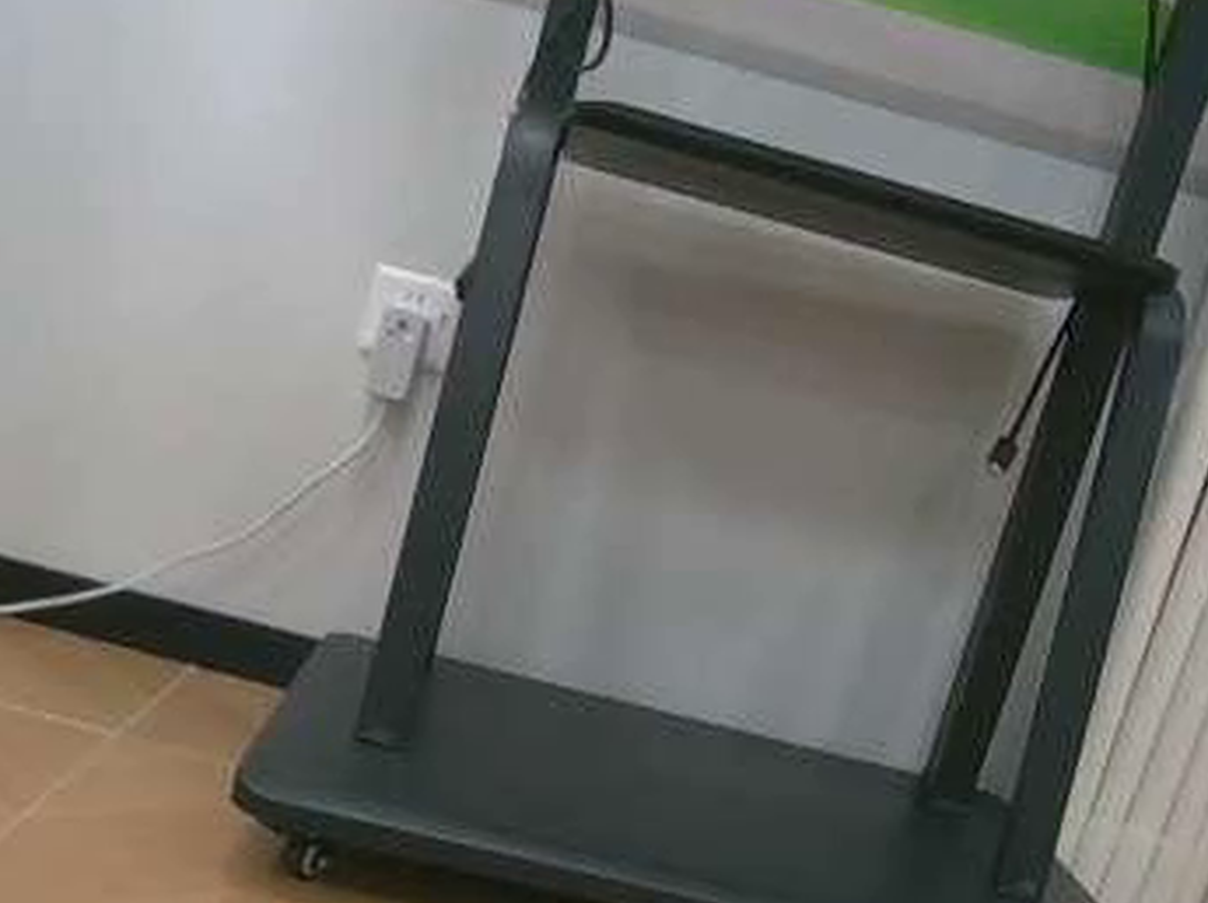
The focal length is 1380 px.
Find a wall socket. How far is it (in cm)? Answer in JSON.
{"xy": [407, 327], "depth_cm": 128.9}
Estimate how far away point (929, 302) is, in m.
1.305
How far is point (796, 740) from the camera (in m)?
1.406
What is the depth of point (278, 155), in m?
1.288
